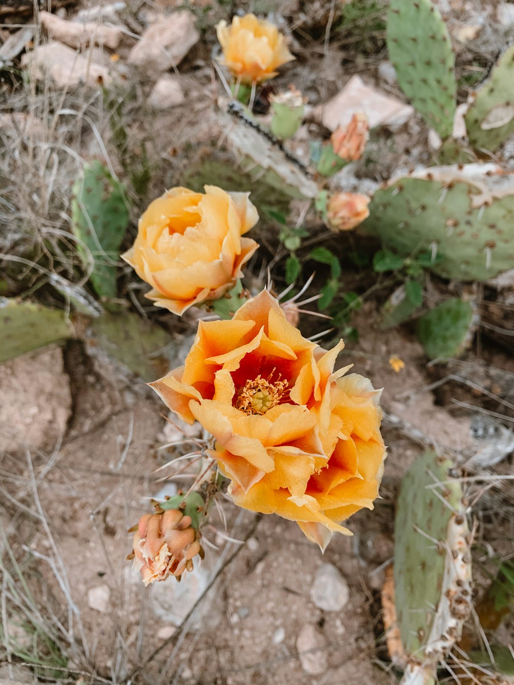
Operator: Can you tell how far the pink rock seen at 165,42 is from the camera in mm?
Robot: Approx. 740 mm.
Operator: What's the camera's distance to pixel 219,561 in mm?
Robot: Approx. 526 mm.
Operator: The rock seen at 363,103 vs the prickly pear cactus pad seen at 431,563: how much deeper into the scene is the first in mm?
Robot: Approx. 298 mm.
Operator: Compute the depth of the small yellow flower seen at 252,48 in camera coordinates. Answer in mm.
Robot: Approx. 490 mm.
